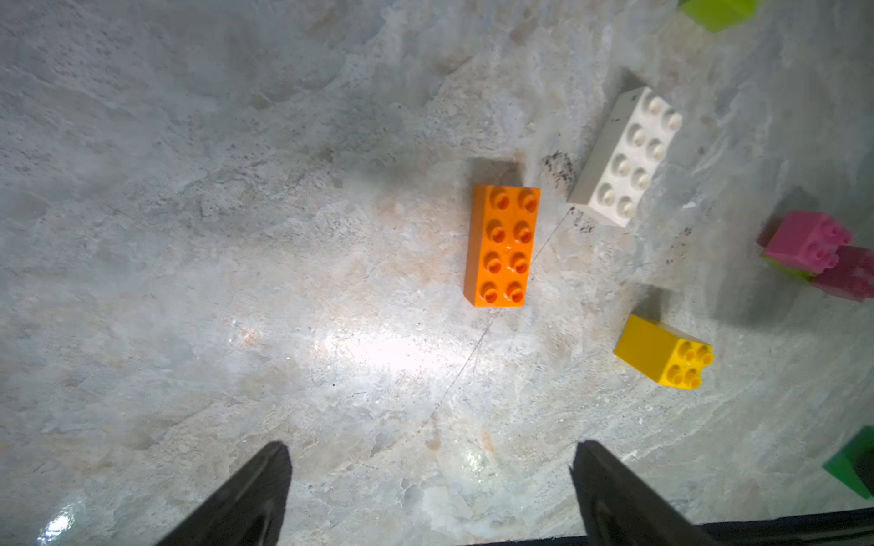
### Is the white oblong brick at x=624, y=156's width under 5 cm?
Yes.

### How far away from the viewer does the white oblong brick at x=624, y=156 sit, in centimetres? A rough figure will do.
17

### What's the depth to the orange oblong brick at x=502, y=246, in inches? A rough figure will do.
7

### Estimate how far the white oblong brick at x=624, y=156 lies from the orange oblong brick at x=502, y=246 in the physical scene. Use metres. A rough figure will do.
0.08

